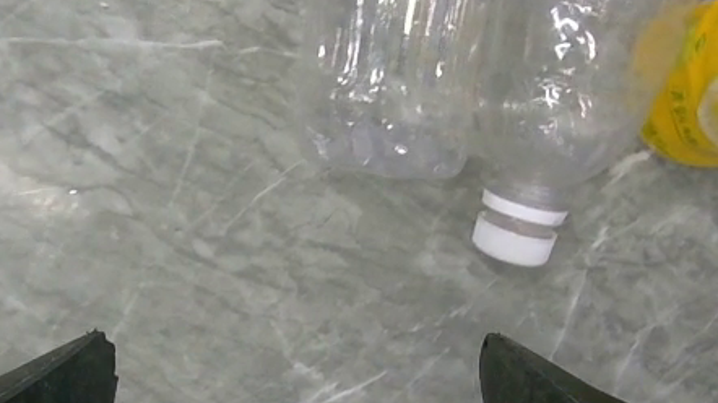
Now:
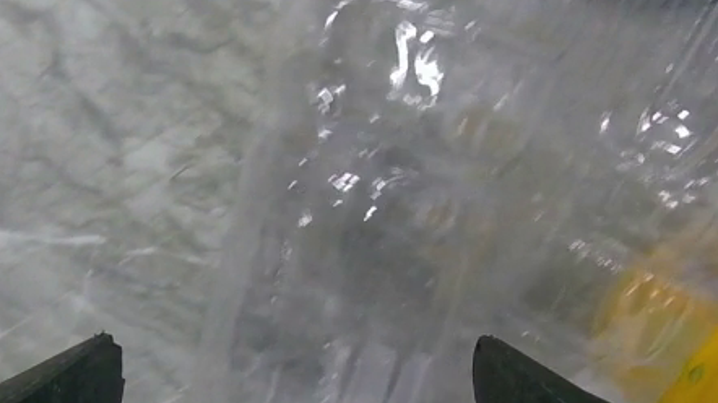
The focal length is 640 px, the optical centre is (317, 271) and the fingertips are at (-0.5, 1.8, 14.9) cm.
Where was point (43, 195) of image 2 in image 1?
[176, 10]
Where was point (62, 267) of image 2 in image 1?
[190, 67]
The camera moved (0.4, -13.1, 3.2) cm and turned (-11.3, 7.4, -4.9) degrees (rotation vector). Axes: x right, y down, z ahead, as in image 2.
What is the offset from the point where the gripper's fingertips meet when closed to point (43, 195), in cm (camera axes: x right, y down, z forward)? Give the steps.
Match in image 1: (176, 10)
Lens distortion: small
With the camera's turn undone = (176, 10) rotated by (11.3, -7.4, 4.9) degrees = (97, -184)
Parallax in y = -184 - 195 = -379 px
Pixels from centre = -184 - 271 = -455 px
Depth = (focal length * move down - pixels from centre * move ahead) / parallax = (640 * (-13.1) - (-455) * 3.2) / (-379) = (-8384 - (-1456)) / (-379) = -6928 / (-379) = 18.3 cm
Right of the camera = (x - centre x) * depth / focal length = (43 - 317) * 18.3 / 640 = -7.8 cm
Down from the camera = (y - centre y) * depth / focal length = (195 - 271) * 18.3 / 640 = -2.2 cm
From the fingertips = (right, down, depth) - fingertips = (-7.8, -2.2, 18.3) - (-0.5, 1.8, 14.9) = (-7.3, -4.0, 3.4) cm
Would the fingertips close on that exact spot? no
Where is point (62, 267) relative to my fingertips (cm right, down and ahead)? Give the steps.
Match in image 1: (190, 67)
Lens distortion: small
With the camera's turn undone = (190, 67) rotated by (11.3, -7.4, 4.9) degrees = (111, -110)
Parallax in y = -110 - 267 = -377 px
Pixels from centre = -110 - 271 = -381 px
Depth = (focal length * move down - pixels from centre * move ahead) / parallax = (640 * (-13.1) - (-381) * 3.2) / (-377) = (-8384 - (-1219.2)) / (-377) = -7164.8 / (-377) = 19.0 cm
Right of the camera = (x - centre x) * depth / focal length = (62 - 317) * 19.0 / 640 = -7.6 cm
Down from the camera = (y - centre y) * depth / focal length = (267 - 271) * 19.0 / 640 = -0.1 cm
From the fingertips = (right, down, depth) - fingertips = (-7.6, -0.1, 19.0) - (-0.5, 1.8, 14.9) = (-7.1, -1.9, 4.1) cm
Would the fingertips close on that exact spot? no
